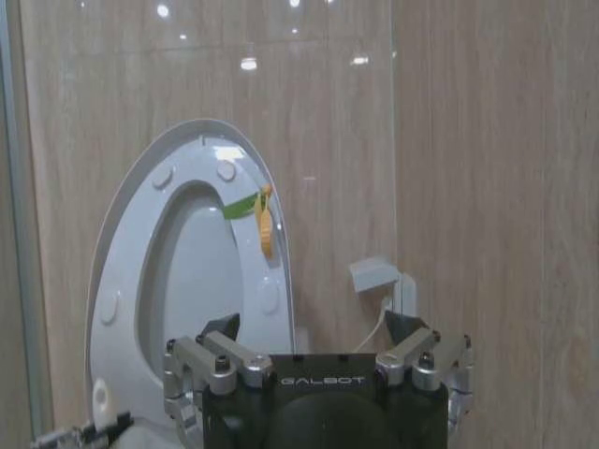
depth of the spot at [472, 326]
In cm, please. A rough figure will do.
~56 centimetres
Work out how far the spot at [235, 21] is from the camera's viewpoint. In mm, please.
~879 millimetres
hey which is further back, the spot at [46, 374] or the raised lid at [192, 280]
the spot at [46, 374]
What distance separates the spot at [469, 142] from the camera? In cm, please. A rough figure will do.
~54 centimetres
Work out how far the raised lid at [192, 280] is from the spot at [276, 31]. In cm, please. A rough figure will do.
~60 centimetres
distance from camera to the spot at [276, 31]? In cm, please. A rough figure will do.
~88 centimetres
